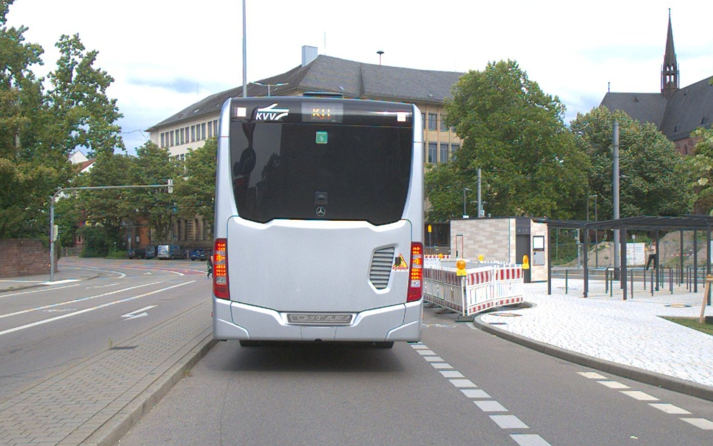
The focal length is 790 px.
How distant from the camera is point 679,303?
75.7ft

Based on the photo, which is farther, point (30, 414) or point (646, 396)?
point (646, 396)

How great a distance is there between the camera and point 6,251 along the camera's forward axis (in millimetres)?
49943

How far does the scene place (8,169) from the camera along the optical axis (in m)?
46.4

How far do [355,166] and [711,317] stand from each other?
40.1 ft

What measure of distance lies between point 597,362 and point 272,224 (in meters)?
4.81

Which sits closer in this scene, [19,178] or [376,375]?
[376,375]

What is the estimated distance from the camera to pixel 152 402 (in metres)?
7.27

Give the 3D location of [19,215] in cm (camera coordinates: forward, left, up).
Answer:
(4823, 2038, 44)

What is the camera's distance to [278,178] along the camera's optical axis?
9151 millimetres

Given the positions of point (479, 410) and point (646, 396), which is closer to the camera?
point (479, 410)

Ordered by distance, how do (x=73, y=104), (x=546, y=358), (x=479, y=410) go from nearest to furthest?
(x=479, y=410), (x=546, y=358), (x=73, y=104)

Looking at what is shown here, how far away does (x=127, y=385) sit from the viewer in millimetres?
7976

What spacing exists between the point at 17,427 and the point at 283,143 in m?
4.26

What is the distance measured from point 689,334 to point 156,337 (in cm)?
935

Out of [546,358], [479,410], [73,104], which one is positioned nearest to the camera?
[479,410]

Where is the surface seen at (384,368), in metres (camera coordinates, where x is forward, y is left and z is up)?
(10.04, -0.36, -1.78)

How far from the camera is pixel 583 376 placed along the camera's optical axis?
31.3ft

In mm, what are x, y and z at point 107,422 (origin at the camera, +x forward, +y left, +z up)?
(6194, 1949, -1491)

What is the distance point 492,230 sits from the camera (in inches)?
1410

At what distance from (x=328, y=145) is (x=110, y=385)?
11.4 feet

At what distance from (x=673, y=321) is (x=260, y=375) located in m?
11.4

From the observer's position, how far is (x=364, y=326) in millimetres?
9123
